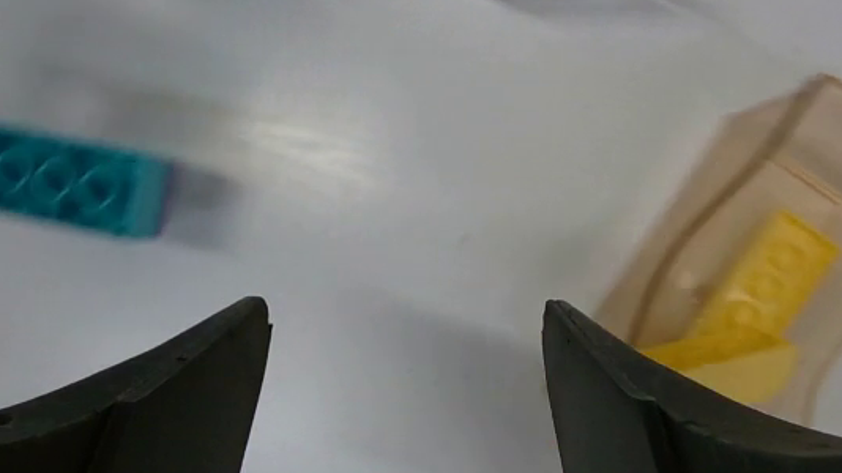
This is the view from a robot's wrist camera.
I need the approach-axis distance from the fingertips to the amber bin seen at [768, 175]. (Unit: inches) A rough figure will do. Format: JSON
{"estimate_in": 5}

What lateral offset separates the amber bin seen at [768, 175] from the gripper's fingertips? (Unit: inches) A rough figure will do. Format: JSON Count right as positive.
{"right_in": 6}

